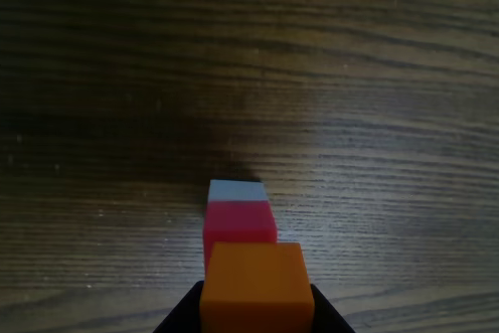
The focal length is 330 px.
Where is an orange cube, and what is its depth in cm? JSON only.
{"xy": [257, 303], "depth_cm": 7.4}
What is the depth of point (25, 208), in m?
0.156
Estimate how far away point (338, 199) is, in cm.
16.7
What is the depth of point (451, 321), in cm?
19.4
